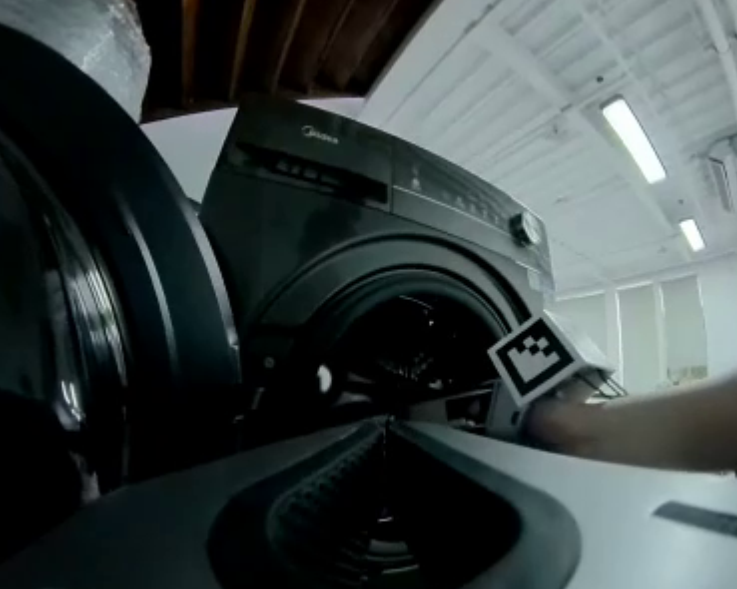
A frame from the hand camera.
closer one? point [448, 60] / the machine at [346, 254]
the machine at [346, 254]
